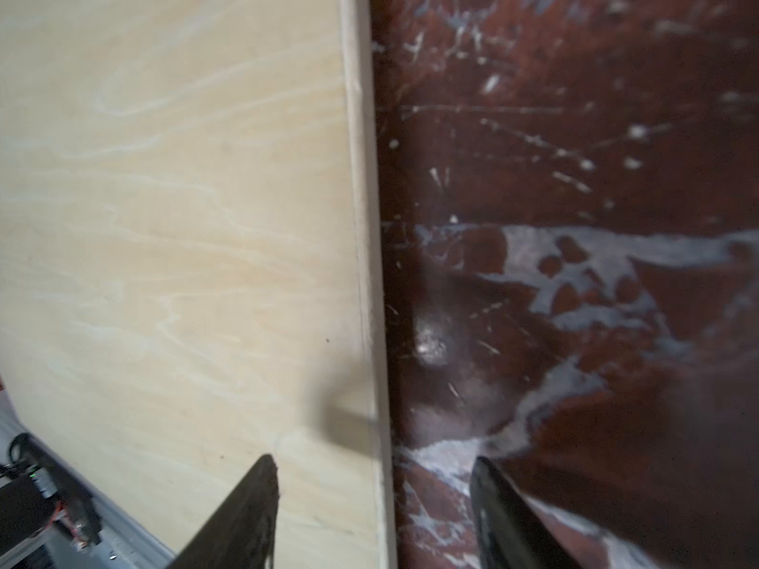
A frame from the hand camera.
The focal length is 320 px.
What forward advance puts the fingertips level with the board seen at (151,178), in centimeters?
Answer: 4.8 cm
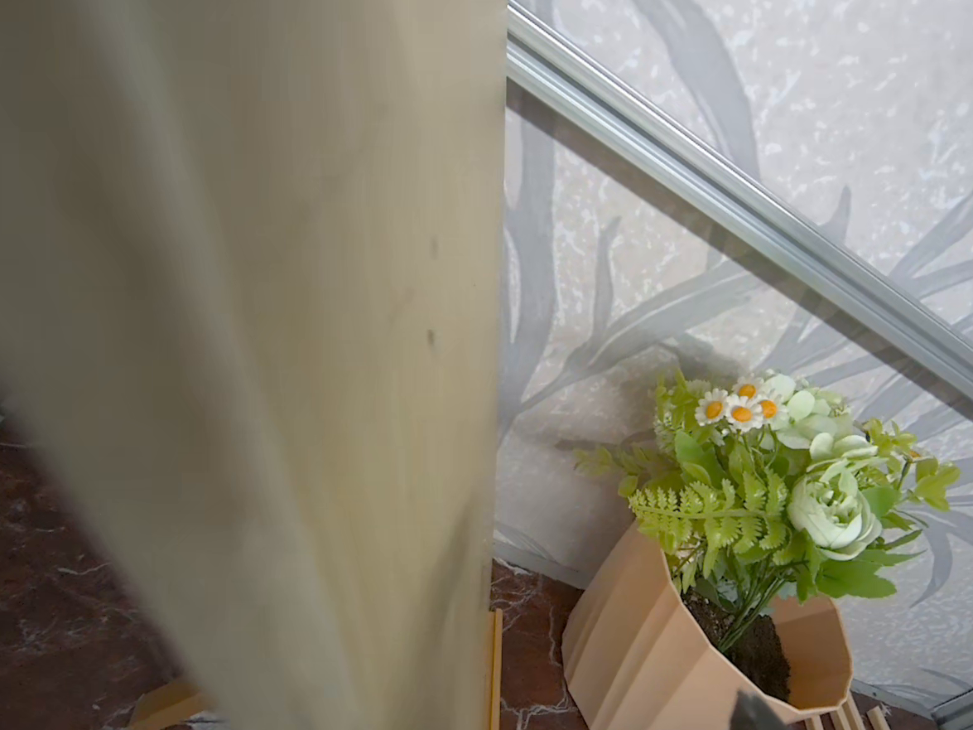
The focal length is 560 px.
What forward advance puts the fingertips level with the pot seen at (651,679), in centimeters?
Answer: 22.7 cm
